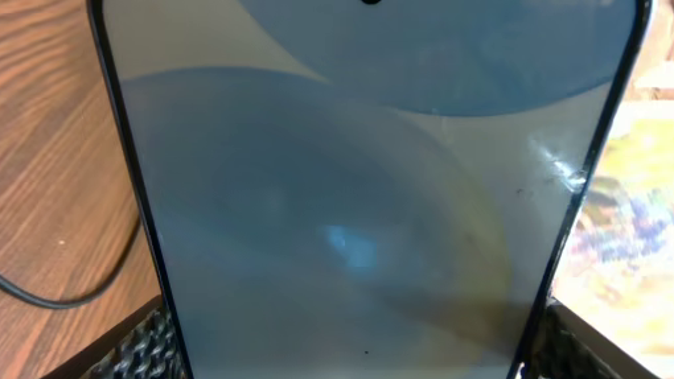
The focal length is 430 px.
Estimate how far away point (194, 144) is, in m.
0.068
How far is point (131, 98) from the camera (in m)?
0.064
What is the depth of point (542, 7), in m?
0.057
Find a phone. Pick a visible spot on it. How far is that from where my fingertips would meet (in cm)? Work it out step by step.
Where the fingertips would meet: pixel (331, 318), depth: about 9.5 cm
Phone: pixel (365, 89), depth: about 6.3 cm
Forward = object depth - fingertip depth = 6.3 - 9.5 = -3.2 cm
Right of the fingertips: about 0.5 cm
Down from the fingertips: about -4.5 cm
Total distance = sqrt(forward^2 + right^2 + down^2) = sqrt((-3.2)^2 + 0.5^2 + (-4.5)^2) = 5.5 cm
